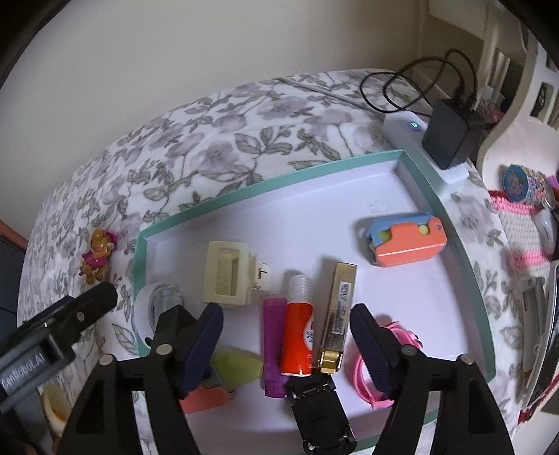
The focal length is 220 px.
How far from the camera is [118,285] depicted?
8.54 inches

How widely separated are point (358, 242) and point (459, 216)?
0.125 meters

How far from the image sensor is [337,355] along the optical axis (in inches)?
4.98

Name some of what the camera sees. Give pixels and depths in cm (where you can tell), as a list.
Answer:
- pink plastic ring (361,385)
- white floor (387,196): 19.7 cm
- black hinged plastic clip (323,416): 10.2 cm
- orange-and-blue boxy toy (404,242): 15.2 cm
- slim gold rectangular case (337,317): 13.8 cm
- orange-and-white glue stick (298,328): 13.7 cm

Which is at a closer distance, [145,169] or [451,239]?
[451,239]

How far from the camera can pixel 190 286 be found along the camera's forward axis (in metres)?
0.194

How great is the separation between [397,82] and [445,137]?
0.850 feet

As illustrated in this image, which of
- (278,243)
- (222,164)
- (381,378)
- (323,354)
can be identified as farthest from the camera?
(222,164)

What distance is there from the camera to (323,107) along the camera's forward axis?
0.280 meters

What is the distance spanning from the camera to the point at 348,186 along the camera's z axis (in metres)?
0.209

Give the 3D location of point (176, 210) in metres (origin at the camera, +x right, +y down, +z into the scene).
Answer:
(-0.125, -0.022, 0.244)

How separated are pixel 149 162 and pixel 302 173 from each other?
27.3 cm

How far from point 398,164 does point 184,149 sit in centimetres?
29.1

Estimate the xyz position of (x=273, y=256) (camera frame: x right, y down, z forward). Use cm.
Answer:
(-0.6, 2.6, 19.1)

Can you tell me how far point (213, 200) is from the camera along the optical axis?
19.8 cm

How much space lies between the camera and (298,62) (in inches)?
13.91

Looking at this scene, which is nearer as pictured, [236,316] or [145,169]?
[236,316]

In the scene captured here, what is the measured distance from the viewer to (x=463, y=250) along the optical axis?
132 millimetres
